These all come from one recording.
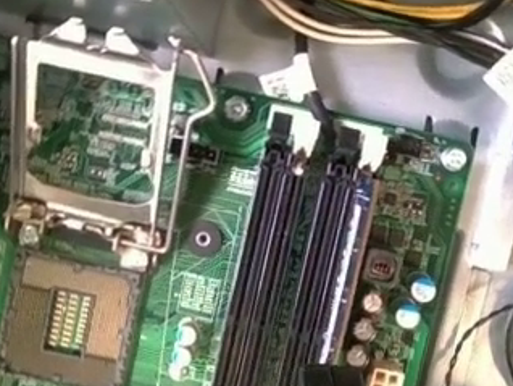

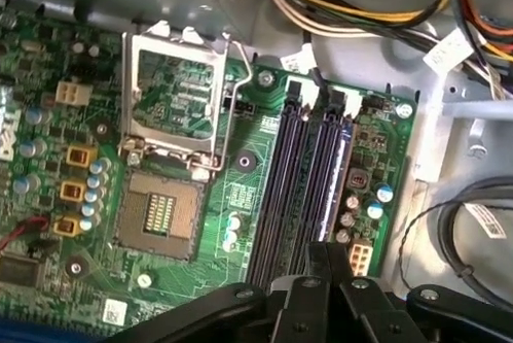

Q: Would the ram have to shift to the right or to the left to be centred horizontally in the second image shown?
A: left
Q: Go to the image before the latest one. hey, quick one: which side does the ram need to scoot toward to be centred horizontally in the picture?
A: left
